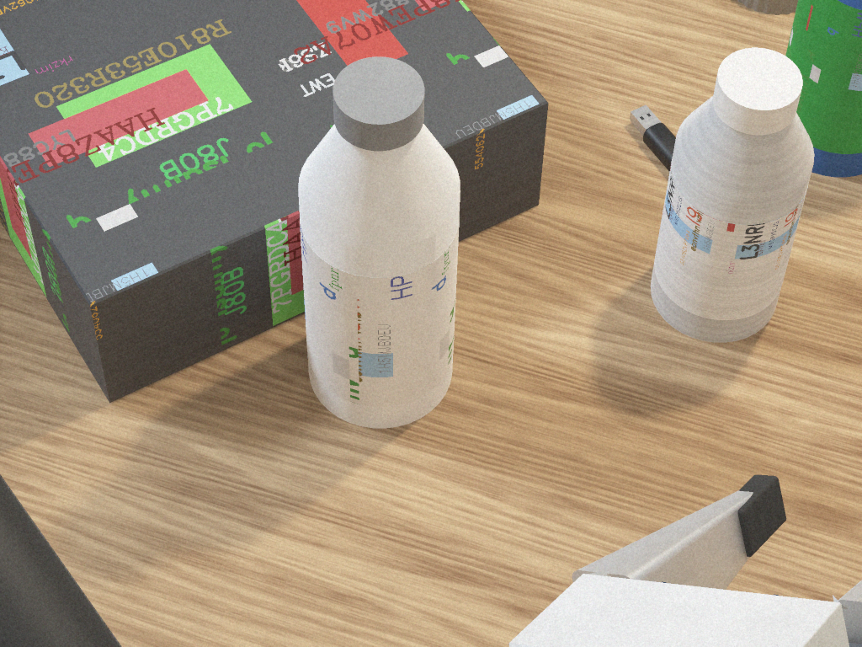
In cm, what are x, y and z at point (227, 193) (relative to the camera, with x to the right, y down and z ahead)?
(-7.6, -4.9, 74.8)

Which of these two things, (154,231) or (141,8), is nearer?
(154,231)

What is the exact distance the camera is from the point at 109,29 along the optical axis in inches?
31.40

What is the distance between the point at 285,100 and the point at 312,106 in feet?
0.036

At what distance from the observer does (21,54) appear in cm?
78.9

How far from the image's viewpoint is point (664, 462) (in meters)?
0.757

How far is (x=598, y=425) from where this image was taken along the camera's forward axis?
76.6 centimetres

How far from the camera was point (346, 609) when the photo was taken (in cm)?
71.8

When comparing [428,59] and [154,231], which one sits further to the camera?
[428,59]

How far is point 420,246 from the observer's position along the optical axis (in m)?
0.680

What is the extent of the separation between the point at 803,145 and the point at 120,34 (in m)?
0.273

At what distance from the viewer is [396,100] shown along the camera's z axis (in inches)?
25.58

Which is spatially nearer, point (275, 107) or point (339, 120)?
point (339, 120)

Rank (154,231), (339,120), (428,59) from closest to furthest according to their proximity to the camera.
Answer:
(339,120)
(154,231)
(428,59)

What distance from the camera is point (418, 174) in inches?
26.29

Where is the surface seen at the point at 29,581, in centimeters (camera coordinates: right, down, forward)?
(-8.3, 5.3, 41.1)

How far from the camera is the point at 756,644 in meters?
0.492

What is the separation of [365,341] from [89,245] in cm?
10.8

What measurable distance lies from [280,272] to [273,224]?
0.099 feet

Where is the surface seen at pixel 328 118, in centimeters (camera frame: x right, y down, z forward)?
(-3.9, -7.9, 77.1)

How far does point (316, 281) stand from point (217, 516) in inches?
3.94

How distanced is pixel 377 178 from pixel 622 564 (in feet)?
0.551

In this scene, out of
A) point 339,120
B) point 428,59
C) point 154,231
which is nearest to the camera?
point 339,120
